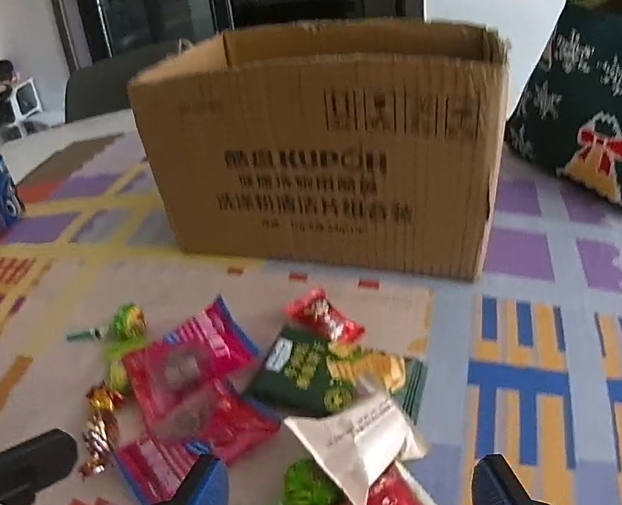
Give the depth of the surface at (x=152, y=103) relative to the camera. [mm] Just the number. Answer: 258
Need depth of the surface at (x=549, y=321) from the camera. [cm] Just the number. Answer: 24.4
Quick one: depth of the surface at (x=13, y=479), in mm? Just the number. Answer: 93
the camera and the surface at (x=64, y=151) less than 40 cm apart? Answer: No.
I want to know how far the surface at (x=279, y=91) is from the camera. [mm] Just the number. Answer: 231
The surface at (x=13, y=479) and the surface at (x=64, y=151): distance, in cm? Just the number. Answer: 76.4
